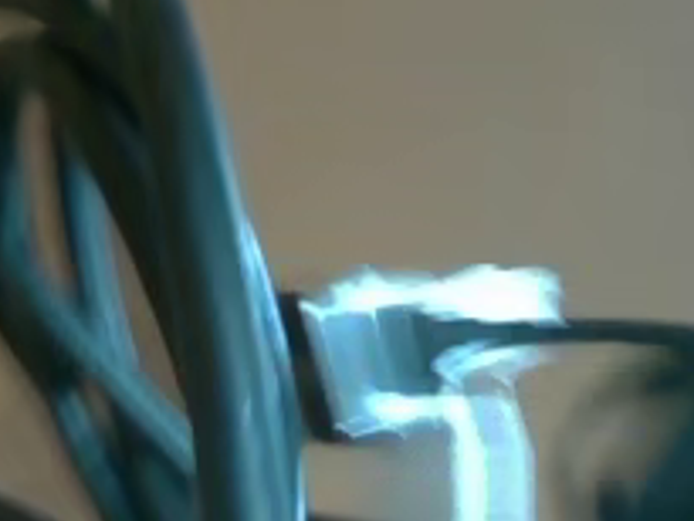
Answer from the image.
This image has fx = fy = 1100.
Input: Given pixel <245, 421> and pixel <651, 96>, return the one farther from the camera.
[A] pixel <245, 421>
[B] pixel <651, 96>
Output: [B] pixel <651, 96>
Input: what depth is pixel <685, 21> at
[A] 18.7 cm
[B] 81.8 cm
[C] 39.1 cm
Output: [B] 81.8 cm
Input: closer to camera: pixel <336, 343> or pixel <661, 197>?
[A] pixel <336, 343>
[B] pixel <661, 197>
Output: [A] pixel <336, 343>
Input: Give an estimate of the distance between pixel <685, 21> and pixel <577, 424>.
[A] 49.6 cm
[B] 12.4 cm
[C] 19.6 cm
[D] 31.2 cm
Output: [D] 31.2 cm
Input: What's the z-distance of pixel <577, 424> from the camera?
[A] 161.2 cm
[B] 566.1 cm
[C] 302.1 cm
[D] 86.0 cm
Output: [D] 86.0 cm
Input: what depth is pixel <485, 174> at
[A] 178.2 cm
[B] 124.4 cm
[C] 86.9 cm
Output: [C] 86.9 cm
